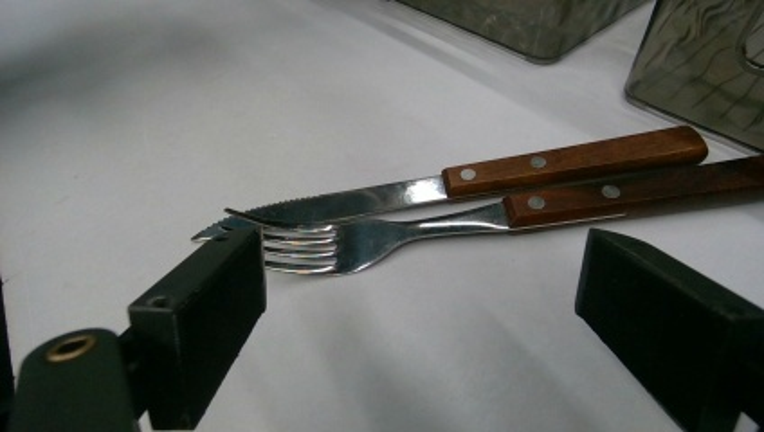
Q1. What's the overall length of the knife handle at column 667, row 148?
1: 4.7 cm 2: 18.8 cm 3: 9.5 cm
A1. 3: 9.5 cm

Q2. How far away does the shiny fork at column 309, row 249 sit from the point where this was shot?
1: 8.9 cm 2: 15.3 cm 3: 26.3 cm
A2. 2: 15.3 cm

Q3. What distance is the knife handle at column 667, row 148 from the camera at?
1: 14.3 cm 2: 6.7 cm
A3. 1: 14.3 cm

